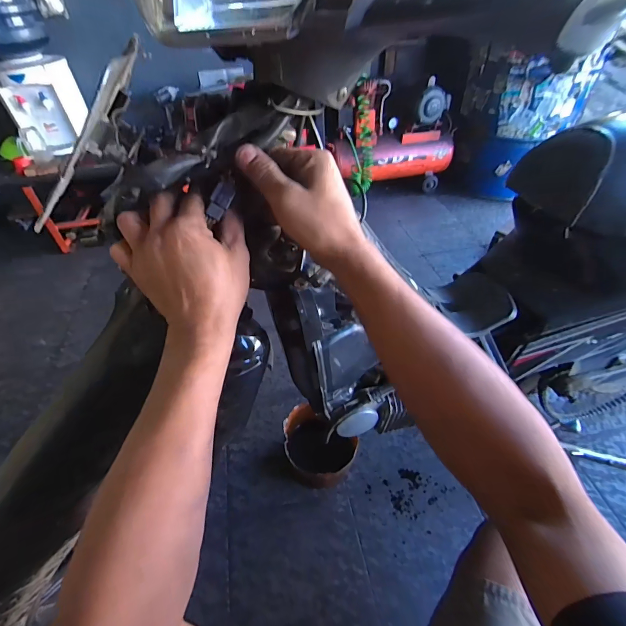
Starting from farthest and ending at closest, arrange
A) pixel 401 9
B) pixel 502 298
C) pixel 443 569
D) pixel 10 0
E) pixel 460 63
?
1. pixel 460 63
2. pixel 10 0
3. pixel 443 569
4. pixel 502 298
5. pixel 401 9

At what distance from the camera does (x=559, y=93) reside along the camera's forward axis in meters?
1.513

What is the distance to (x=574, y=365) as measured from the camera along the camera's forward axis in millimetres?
647

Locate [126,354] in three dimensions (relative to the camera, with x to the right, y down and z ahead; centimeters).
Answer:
(-18.8, 4.2, 35.1)

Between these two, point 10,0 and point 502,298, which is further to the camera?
point 10,0

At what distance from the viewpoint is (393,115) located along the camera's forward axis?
1750 mm

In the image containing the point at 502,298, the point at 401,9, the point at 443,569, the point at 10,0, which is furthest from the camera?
the point at 10,0

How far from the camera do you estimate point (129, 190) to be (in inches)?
11.14

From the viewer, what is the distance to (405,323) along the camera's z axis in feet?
0.931

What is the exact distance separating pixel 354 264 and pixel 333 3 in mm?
163

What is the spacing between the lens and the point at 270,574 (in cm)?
74.8

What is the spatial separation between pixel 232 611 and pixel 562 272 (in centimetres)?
88.1

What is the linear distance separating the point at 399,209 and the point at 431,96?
20.55 inches

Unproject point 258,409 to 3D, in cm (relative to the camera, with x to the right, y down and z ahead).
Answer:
(-16.0, 28.4, 102.4)

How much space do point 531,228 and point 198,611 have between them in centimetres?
92.1

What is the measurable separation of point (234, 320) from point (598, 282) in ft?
1.743

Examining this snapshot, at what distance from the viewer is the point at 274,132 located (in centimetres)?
30.2

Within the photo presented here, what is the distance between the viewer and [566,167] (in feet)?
1.423

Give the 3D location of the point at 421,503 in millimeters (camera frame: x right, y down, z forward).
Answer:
(259, 455, 826)

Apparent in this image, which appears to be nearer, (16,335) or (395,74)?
(16,335)

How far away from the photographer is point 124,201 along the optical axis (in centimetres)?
28.9

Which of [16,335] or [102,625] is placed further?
[16,335]

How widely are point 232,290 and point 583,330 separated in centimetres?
52.5
